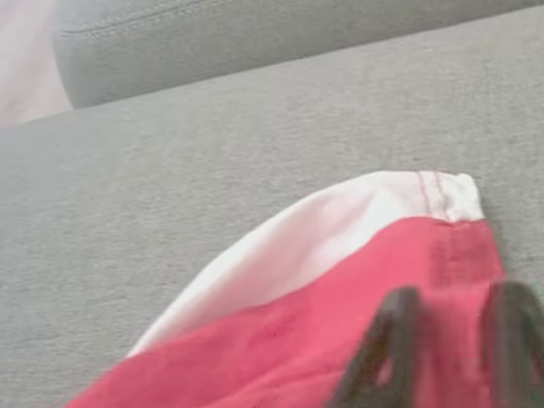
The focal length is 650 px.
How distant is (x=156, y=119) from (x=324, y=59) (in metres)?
0.085

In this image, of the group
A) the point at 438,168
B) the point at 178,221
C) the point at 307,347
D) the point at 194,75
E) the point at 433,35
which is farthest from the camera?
the point at 194,75

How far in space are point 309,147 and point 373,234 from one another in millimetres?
85

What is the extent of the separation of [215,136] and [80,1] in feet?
0.957

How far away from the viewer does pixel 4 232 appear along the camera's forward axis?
0.317 meters

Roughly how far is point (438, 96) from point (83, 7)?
1.189 feet

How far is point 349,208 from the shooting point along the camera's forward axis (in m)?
0.187

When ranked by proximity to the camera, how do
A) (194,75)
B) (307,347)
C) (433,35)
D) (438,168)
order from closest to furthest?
(307,347)
(438,168)
(433,35)
(194,75)

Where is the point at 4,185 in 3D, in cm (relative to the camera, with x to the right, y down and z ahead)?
(-12.3, -0.8, 35.2)

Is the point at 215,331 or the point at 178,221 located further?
the point at 178,221

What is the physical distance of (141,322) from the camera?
0.232 m

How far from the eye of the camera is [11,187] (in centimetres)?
34.6

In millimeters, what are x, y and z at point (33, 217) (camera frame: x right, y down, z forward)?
(-99, 7, 314)

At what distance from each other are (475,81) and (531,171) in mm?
60

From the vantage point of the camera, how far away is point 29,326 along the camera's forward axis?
261 millimetres

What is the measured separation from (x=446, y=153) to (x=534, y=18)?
0.093 m

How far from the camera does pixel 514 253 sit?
175mm

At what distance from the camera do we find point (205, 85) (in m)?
0.347

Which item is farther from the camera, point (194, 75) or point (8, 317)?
point (194, 75)

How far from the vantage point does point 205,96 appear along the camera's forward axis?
33.3 cm

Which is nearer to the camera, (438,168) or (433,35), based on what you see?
(438,168)

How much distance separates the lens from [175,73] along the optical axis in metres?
0.500

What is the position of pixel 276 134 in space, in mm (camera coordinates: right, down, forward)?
(3, -28, 274)
